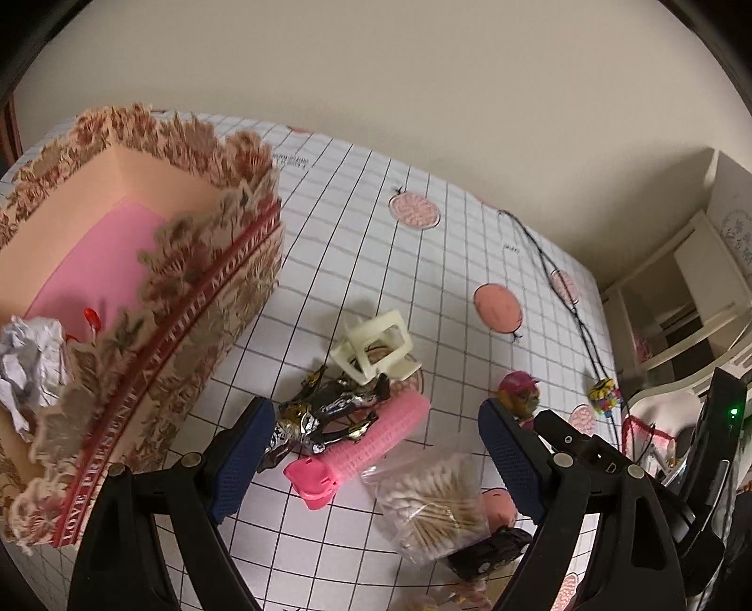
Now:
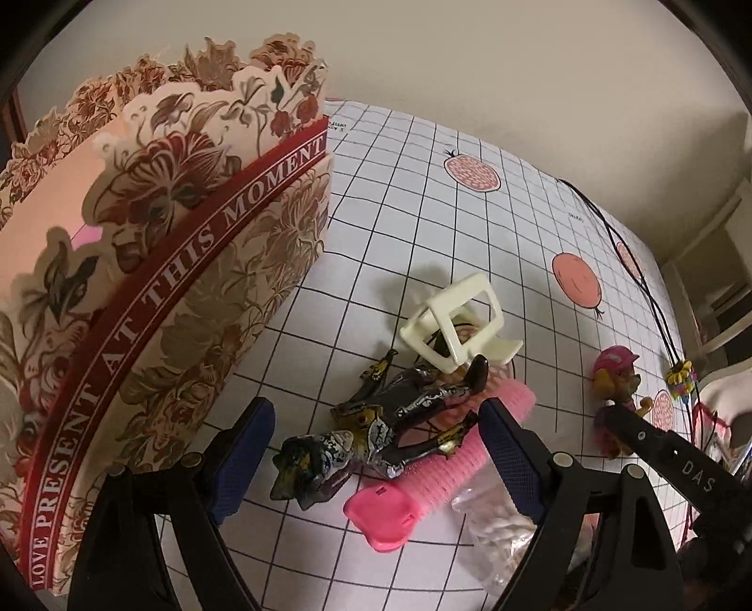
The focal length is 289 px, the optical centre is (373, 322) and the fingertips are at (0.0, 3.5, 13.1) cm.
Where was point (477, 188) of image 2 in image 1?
[415, 225]
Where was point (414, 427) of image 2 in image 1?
[335, 420]
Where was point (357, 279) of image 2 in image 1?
[302, 310]
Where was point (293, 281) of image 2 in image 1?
[255, 311]
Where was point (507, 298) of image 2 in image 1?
[424, 325]
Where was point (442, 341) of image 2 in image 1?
[357, 362]
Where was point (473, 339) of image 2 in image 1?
[383, 360]
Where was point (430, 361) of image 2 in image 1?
[350, 375]
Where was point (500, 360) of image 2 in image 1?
[399, 378]
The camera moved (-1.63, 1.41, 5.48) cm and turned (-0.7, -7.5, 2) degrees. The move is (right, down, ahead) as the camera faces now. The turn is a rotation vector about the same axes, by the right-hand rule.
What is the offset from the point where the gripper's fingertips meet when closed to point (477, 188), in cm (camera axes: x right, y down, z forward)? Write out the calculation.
Same point in image 1: (415, 225)
Lens distortion: too large to triangulate
Estimated depth: about 23.6 cm
Right of the camera: about 9.7 cm
Down from the camera: about -12.6 cm
From the fingertips = (right, down, depth) - fingertips = (9.7, -12.6, 23.6) - (0.0, 3.5, 13.1) = (9.7, -16.1, 10.5) cm
Between the fingers? no
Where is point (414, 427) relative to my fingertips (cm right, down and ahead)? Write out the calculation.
Same point in image 1: (335, 420)
Lens distortion: too large to triangulate
Estimated depth: about 11.3 cm
Right of the camera: about 1.7 cm
Down from the camera: about 4.3 cm
From the fingertips = (right, down, depth) - fingertips = (1.7, 4.3, 11.3) - (0.0, 3.5, 13.1) = (1.7, 0.8, -1.8) cm
Between the fingers? yes
